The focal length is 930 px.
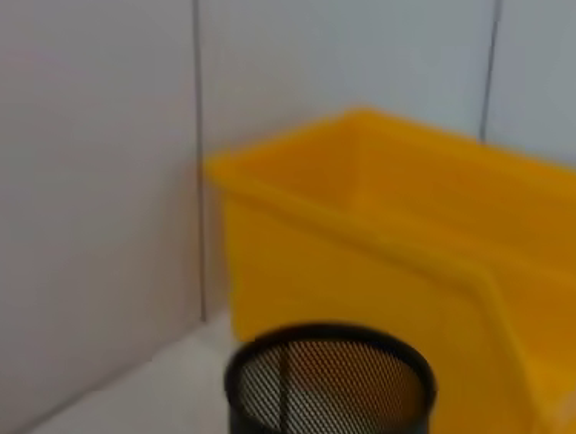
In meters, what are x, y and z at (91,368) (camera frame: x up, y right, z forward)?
(-0.083, -0.107, 0.517)

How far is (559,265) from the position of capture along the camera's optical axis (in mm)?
525

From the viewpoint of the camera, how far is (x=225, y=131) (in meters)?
0.551

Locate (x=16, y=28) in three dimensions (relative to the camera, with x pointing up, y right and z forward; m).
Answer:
(0.082, -0.118, 0.414)

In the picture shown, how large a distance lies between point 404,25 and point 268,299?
27.2 cm

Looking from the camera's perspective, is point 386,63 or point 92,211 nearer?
point 92,211

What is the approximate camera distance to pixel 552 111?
2.697 feet

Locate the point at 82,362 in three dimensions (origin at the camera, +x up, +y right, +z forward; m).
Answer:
(-0.078, -0.111, 0.510)

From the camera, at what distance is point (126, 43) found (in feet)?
1.538

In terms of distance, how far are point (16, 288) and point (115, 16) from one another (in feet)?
0.459

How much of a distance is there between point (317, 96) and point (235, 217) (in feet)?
0.474

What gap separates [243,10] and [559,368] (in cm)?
27.3

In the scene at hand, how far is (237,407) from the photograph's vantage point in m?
0.346

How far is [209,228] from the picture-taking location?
0.563 m

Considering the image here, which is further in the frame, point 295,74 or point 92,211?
point 295,74

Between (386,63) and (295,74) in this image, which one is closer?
(295,74)

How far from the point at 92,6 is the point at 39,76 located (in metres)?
0.043

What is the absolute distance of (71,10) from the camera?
43.5 centimetres

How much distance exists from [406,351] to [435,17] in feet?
1.362

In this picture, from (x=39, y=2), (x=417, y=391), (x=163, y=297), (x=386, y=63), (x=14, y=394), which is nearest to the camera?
(x=417, y=391)

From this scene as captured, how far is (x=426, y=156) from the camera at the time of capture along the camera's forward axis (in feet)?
1.851

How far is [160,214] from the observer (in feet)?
1.720

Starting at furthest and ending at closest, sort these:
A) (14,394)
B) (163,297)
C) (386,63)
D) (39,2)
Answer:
(386,63), (163,297), (14,394), (39,2)
